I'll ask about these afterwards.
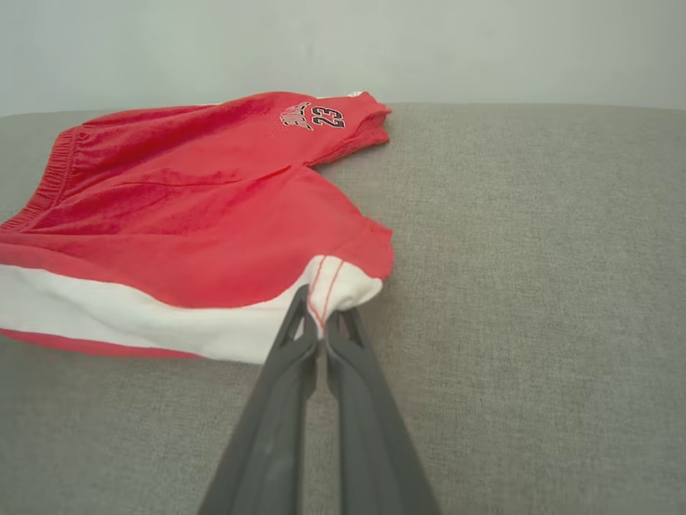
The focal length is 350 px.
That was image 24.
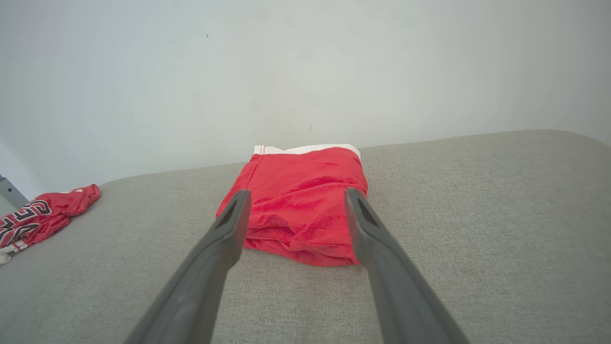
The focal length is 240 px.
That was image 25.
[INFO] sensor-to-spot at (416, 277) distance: 6.6 cm
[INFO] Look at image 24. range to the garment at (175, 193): 29.2 cm
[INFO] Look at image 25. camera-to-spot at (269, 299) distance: 21.6 cm
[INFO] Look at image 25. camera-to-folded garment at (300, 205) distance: 23.9 cm
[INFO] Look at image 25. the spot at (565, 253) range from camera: 19.2 cm
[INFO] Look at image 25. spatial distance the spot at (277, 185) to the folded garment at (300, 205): 5.4 cm
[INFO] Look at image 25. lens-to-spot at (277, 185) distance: 28.0 cm
